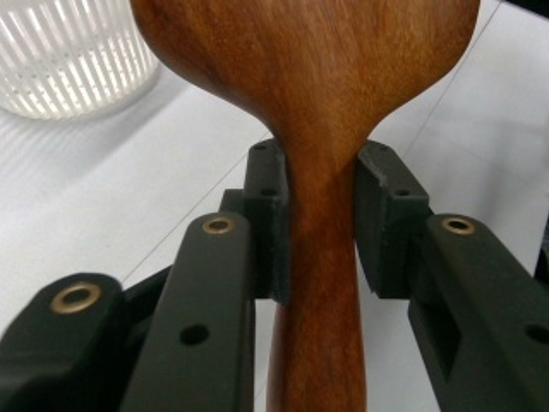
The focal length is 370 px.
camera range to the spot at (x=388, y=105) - 109 mm
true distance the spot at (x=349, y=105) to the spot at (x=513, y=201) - 216 mm
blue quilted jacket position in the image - not in view
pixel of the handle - (x=319, y=220)
